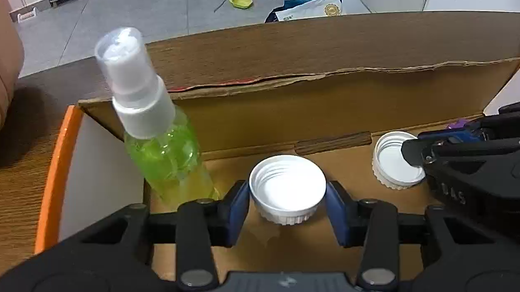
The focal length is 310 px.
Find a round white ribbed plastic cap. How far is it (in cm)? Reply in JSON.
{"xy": [287, 188], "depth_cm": 14.8}
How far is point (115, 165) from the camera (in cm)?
16.5
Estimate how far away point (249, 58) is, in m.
0.286
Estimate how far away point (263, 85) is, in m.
0.173
